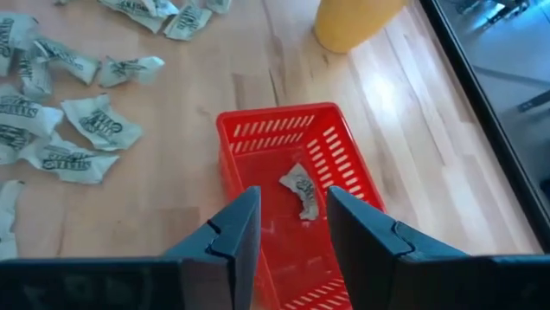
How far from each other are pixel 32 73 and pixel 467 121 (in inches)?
20.65

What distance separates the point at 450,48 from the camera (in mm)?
487

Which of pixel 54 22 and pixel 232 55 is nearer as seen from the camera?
pixel 54 22

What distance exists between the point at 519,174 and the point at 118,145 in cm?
50.7

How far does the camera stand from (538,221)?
383mm

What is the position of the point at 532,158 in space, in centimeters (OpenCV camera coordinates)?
(194.8, 2.3, 211.7)

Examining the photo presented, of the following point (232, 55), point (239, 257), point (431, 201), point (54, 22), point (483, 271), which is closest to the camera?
point (483, 271)

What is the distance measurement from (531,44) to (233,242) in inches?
162.98

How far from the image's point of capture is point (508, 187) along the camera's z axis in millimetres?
405

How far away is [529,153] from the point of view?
213.0cm

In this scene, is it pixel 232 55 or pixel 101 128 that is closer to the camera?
pixel 101 128

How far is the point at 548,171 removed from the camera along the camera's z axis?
2112 mm

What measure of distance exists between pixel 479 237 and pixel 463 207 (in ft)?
0.126

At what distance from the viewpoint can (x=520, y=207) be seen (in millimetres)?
396

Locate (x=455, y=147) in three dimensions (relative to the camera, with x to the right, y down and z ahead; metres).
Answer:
(0.252, -0.010, 0.392)

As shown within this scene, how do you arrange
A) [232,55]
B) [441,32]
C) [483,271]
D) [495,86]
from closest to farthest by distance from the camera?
[483,271] → [232,55] → [441,32] → [495,86]

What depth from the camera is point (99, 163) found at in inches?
7.76

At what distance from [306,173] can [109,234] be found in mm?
164

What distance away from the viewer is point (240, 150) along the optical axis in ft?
0.796

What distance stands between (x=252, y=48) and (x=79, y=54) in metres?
0.166

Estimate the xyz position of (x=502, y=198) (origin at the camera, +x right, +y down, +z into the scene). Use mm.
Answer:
(315, 61, 388)

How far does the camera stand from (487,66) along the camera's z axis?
243.8 centimetres

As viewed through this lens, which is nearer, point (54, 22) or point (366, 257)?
point (366, 257)
